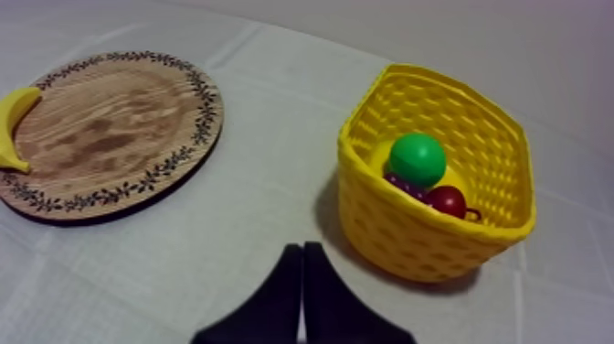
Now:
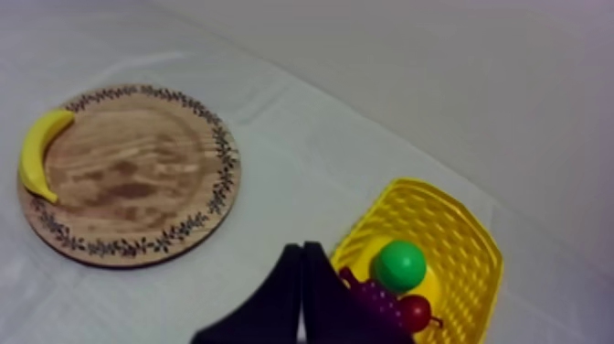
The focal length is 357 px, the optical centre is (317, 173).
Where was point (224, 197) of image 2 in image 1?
[208, 127]
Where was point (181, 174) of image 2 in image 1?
[159, 118]
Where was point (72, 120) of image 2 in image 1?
[39, 97]
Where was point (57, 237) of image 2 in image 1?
[31, 204]
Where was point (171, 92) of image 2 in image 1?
[138, 53]
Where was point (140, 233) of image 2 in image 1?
[121, 179]
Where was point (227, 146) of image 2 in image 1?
[204, 85]
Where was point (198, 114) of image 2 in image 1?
[169, 65]
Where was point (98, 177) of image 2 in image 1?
[71, 140]
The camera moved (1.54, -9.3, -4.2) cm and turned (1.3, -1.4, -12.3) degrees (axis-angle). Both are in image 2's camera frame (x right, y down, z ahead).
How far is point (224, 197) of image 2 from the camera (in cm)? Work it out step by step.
Match in image 1: (208, 127)
Lens distortion: small
Corrected for the turn = (208, 127) rotated by (-1.3, 1.4, 12.3) degrees = (229, 114)
Disparity in y = 114 - 197 = -83 px
Pixels from centre = 114 - 173 = -59 px
Depth = (focal length × move down - pixels from centre × move ahead) / disparity = (357 × (-9.3) - (-59) × (-4.2)) / (-83) = (-3320.1 - 247.8) / (-83) = -3567.9 / (-83) = 43.0 cm
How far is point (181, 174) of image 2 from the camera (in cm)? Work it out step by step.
Match in image 1: (159, 118)
Lens distortion: too large to triangulate
Estimated depth ≈ 43.1 cm
